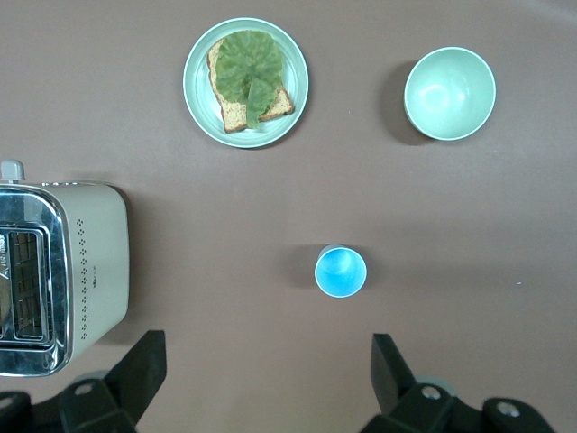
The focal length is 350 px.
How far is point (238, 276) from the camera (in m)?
0.616
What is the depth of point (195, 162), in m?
0.591
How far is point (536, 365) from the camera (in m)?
0.624
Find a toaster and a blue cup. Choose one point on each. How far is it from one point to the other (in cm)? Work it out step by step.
Toaster: at (63, 229), depth ~ 43.3 cm
Blue cup: at (341, 268), depth ~ 59.1 cm
Gap across the image ~ 37.6 cm
Depth gap = 59.1 - 43.3 = 15.8 cm
Straight-line distance = sqrt(gap across the image**2 + depth gap**2) = sqrt(37.6**2 + 15.8**2) = 40.8 cm
